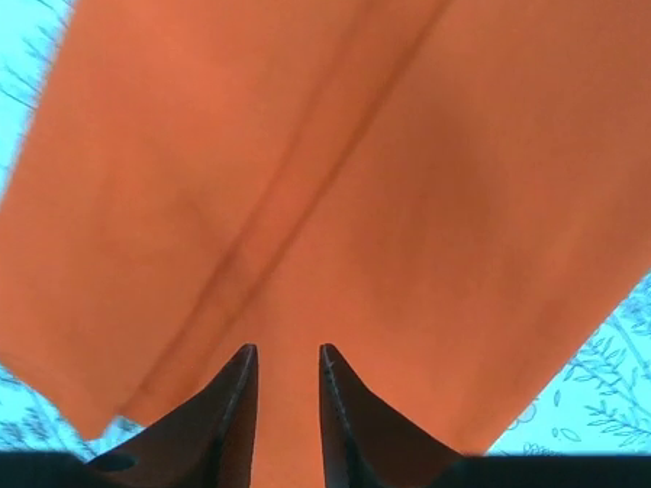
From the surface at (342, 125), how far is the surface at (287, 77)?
Approximately 2.6 cm

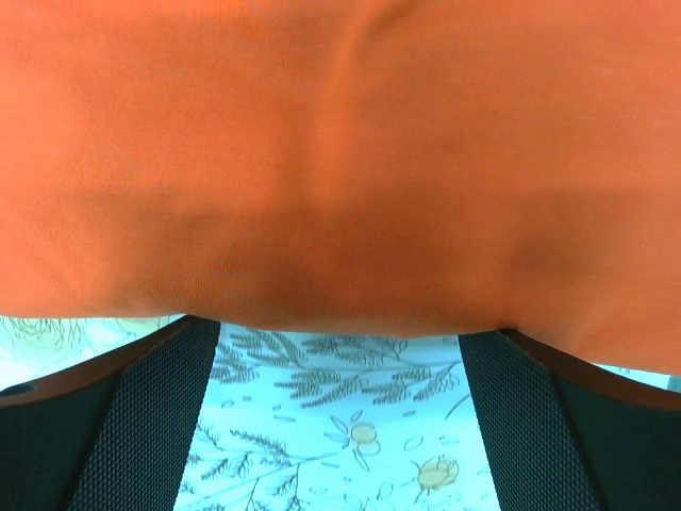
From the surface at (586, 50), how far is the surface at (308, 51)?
Approximately 7.2 cm

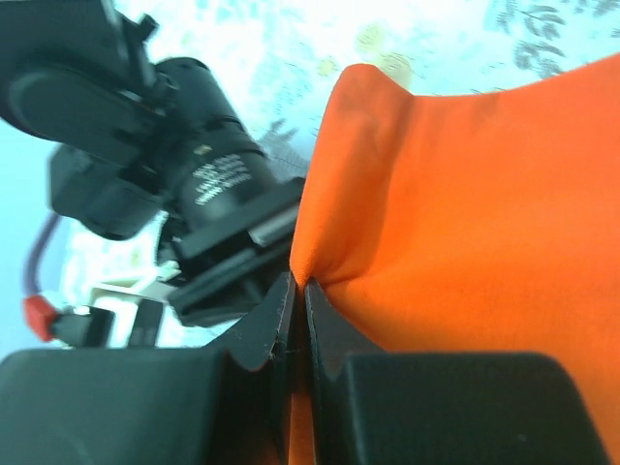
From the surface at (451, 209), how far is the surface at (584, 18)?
Approximately 12.9 cm

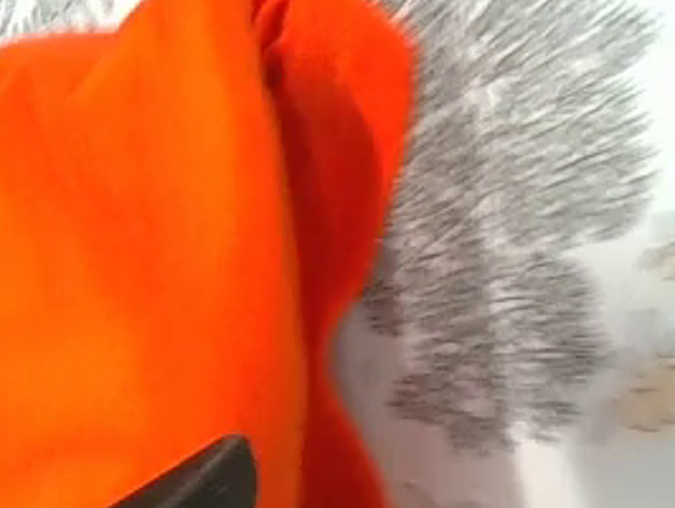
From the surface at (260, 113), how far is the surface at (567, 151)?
Approximately 5.9 cm

